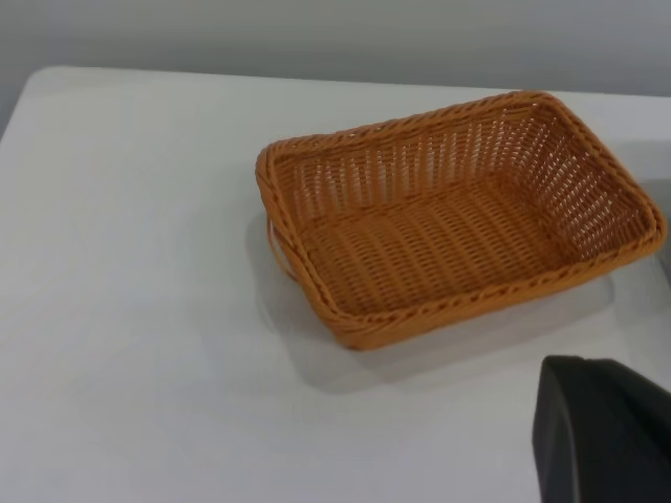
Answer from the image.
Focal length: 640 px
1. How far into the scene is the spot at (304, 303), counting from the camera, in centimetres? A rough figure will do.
55cm
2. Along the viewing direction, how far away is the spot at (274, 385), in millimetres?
502mm
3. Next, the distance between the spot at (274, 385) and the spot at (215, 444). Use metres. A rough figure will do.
0.06m
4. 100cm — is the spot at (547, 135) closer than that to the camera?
yes
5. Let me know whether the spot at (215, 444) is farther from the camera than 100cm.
no
